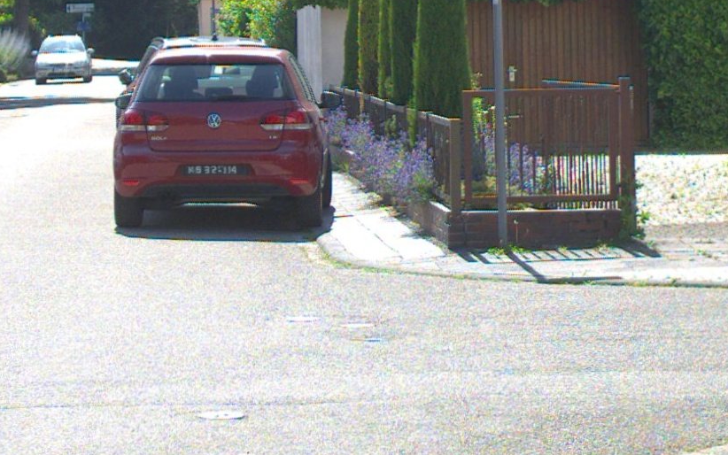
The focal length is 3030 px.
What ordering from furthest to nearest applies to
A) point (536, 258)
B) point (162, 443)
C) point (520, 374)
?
point (536, 258) > point (520, 374) > point (162, 443)

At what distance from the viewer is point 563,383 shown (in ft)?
44.5

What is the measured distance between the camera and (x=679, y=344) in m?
15.4

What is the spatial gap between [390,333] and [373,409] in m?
3.63

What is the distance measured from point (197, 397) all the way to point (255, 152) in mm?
11442

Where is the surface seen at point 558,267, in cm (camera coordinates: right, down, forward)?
(130, 27, 2034)

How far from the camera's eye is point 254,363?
573 inches

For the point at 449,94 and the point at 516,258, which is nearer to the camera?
the point at 516,258

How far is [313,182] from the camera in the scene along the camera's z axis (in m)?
24.3

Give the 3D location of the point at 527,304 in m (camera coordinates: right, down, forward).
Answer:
(0.96, 0.45, 17.83)

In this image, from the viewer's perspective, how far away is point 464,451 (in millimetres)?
11351

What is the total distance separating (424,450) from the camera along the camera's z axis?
1145cm

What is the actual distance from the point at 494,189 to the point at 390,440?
10.2 meters

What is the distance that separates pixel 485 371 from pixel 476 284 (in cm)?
532

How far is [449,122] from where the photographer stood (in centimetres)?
2446

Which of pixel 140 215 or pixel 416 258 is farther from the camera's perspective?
pixel 140 215

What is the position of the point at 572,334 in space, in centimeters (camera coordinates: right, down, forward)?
(108, 55, 1583)

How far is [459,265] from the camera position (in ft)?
68.2

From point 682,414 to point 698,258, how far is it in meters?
8.41

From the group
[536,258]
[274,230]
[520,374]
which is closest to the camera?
[520,374]

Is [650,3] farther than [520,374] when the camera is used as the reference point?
Yes

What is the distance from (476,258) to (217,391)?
803 cm

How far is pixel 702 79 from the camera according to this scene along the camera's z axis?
3631 cm
